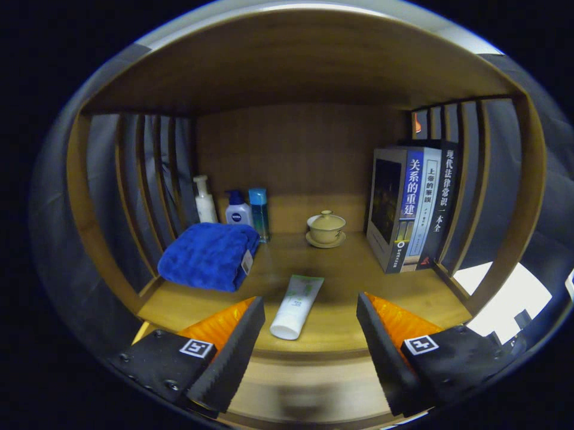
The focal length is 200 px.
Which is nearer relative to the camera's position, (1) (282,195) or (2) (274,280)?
(2) (274,280)

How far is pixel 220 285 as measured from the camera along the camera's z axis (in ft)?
0.946

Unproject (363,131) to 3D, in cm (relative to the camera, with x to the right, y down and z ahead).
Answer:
(17.8, -23.8, 41.2)

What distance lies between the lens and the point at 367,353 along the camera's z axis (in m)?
0.169

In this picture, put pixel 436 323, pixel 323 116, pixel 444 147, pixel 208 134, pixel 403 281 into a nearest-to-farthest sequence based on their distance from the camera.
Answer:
pixel 436 323 < pixel 444 147 < pixel 403 281 < pixel 323 116 < pixel 208 134

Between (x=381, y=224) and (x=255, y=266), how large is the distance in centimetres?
27.5

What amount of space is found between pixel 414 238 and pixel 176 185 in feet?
1.657

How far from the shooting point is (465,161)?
0.204m

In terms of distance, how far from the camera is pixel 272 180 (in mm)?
482

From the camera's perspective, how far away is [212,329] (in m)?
0.089

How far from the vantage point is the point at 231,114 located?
1.395 feet

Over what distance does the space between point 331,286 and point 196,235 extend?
302mm

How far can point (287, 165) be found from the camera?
46.4cm

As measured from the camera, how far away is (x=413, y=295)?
0.251m

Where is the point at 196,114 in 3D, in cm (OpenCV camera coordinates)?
(-24.9, -30.2, 41.1)

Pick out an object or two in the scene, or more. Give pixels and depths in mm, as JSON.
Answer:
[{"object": "wooden countertop", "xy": [336, 269], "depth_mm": 357}, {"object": "folded blue towel", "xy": [209, 255], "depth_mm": 331}, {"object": "saucer", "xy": [326, 243], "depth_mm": 427}]

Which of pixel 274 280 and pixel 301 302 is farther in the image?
pixel 274 280

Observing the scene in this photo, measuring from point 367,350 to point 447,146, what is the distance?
1.219 ft
